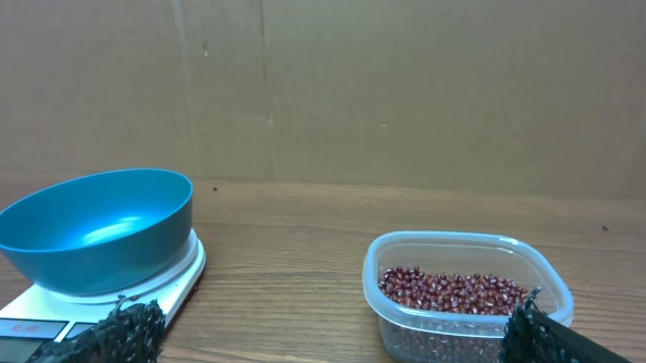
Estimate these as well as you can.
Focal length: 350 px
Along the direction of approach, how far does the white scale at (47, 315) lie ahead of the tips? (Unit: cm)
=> Looks like 16.6 cm.
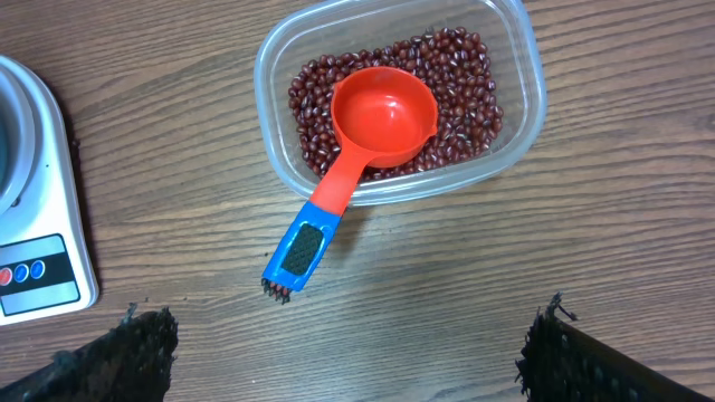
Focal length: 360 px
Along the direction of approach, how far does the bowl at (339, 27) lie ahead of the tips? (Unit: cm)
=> Looks like 17.2 cm.
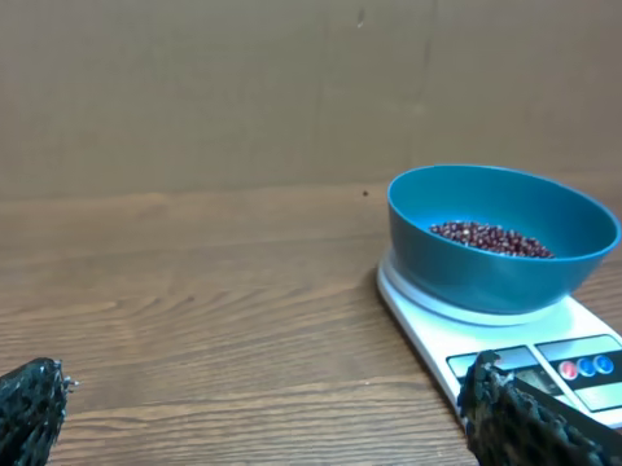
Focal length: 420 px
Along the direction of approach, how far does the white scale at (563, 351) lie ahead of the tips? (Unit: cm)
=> Looks like 17.0 cm.
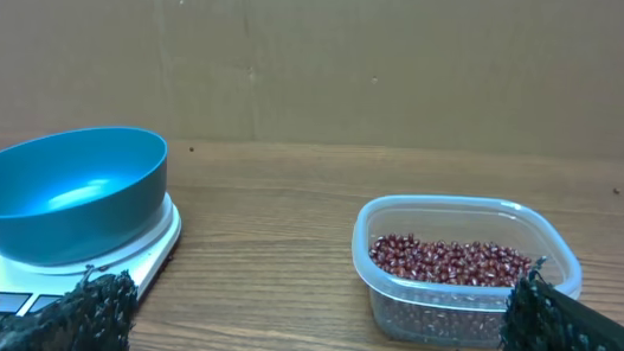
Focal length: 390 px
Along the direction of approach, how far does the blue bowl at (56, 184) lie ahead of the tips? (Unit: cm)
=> Looks like 27.3 cm.
